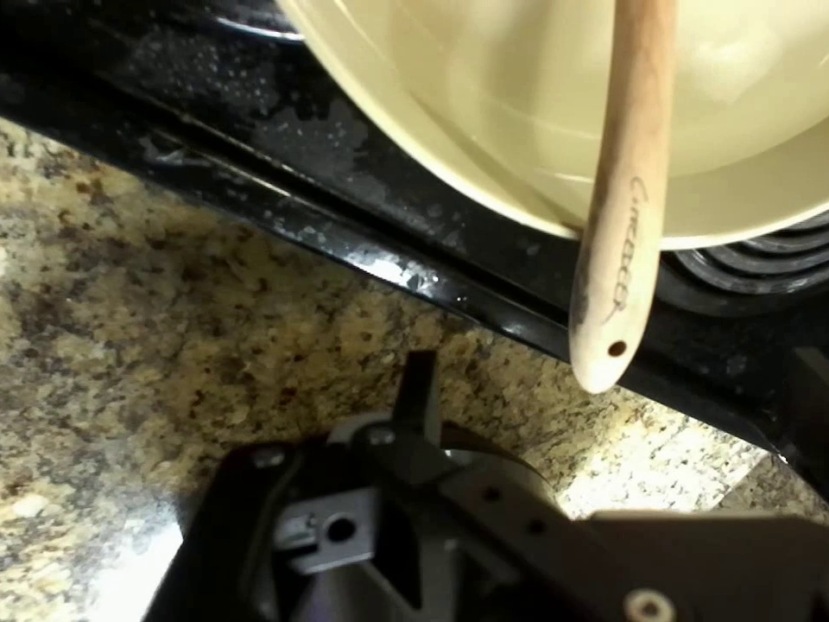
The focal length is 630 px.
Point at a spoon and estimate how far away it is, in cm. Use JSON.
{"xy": [630, 190], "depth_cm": 16.3}
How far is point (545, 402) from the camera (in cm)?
40.4
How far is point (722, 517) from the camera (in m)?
0.10
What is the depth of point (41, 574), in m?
0.34
